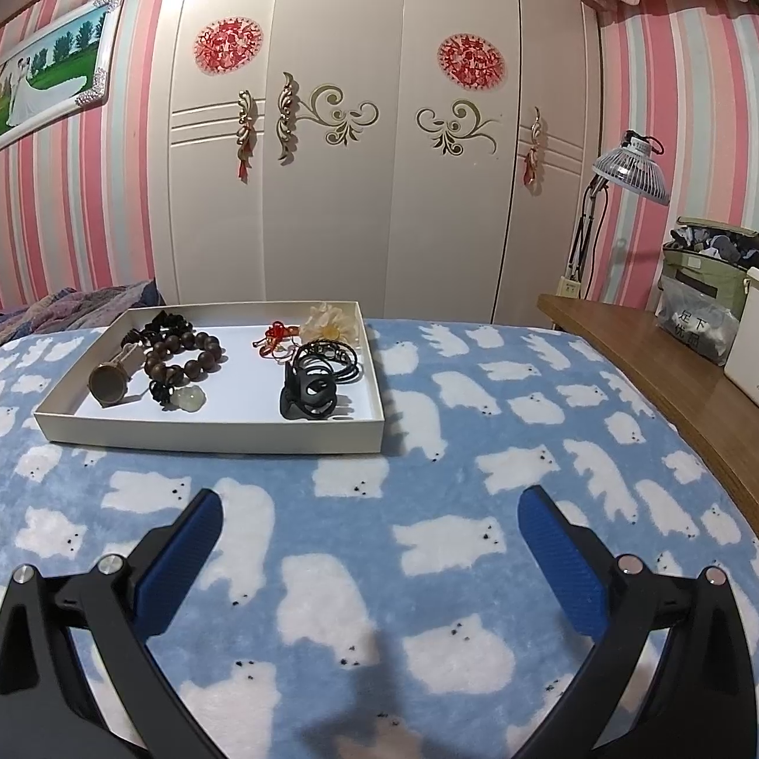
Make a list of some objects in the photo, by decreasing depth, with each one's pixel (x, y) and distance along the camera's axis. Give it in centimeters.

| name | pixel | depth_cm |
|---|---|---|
| silver desk lamp | [631, 166] | 48.8 |
| brown bead bracelet | [164, 378] | 33.0 |
| white shallow box | [240, 413] | 31.0 |
| pale jade pendant | [191, 398] | 30.7 |

